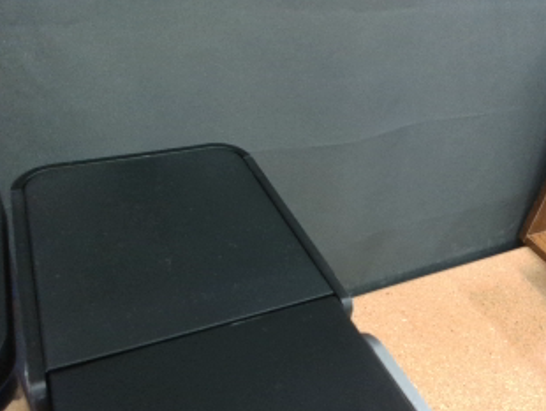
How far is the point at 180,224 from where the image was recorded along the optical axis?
0.245 m

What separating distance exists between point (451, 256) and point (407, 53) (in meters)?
0.315

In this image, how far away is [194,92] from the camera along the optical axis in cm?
44.5

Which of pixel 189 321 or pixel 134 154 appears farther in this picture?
pixel 134 154

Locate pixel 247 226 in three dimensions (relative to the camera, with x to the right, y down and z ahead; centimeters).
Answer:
(-1.2, 1.0, 24.8)

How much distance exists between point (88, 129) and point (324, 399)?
12.20 inches

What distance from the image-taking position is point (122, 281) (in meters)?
0.214

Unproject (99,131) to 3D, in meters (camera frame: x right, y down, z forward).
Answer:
(-0.134, -0.057, 0.420)

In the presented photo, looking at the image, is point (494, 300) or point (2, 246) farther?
point (494, 300)

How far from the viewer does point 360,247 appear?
2.068ft

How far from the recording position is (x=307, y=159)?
53.5 cm

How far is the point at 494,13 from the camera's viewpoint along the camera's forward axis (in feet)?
1.821

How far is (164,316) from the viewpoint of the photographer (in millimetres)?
201

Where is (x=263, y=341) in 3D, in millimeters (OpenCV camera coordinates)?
(-3, 49, 195)

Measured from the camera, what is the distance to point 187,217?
0.249 m

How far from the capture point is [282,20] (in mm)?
452

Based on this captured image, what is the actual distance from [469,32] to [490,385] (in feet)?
1.186

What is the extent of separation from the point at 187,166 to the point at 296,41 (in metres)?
0.231

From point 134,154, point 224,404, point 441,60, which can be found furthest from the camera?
point 441,60

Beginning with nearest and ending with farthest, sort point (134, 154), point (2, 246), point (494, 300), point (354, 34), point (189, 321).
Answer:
point (189, 321) < point (2, 246) < point (134, 154) < point (354, 34) < point (494, 300)

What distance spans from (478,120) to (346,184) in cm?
18.3

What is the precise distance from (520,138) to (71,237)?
0.601m

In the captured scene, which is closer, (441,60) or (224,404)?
(224,404)
